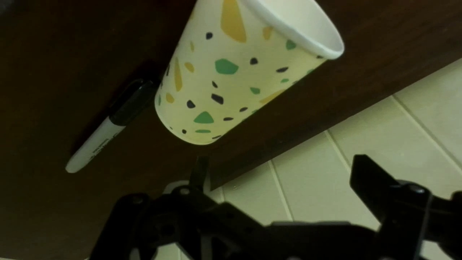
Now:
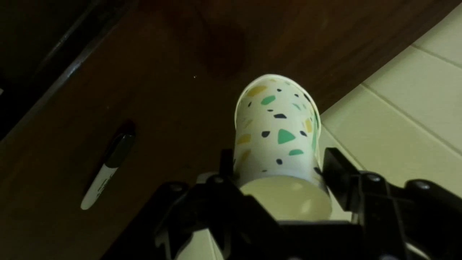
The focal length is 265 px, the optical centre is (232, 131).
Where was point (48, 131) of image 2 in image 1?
[25, 57]
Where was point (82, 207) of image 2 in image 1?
[68, 169]
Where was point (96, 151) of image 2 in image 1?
[96, 98]
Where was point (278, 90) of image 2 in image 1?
moved
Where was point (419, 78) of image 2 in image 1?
out of view
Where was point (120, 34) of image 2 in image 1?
out of view
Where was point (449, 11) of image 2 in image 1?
out of view
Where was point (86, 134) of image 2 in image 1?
[84, 70]
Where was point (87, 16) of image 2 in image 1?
out of view
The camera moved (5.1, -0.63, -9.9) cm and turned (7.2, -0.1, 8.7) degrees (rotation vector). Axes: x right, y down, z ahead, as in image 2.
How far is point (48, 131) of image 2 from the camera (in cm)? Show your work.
Same point in image 1: (25, 57)
Lens distortion: small
With the camera's turn undone = (25, 57) rotated by (-7.2, 0.1, -8.7) degrees = (24, 123)
Parallax in x = 24 - 48 = -24 px
Pixels from centre = 24 - 232 = -208 px
Depth = (focal length · move right - pixels from centre · move ahead) / parallax = (265 · 5.1 - (-208) · (-9.9)) / (-24) = (1351.5 - 2059.2) / (-24) = -707.7 / (-24) = 29.5 cm
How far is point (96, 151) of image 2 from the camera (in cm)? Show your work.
Same point in image 1: (96, 98)
Lens distortion: small
With the camera's turn undone = (96, 98) rotated by (-7.2, 0.1, -8.7) degrees = (96, 152)
Parallax in y = 152 - 151 = 1 px, too small to triangulate
Depth ≈ 31.9 cm
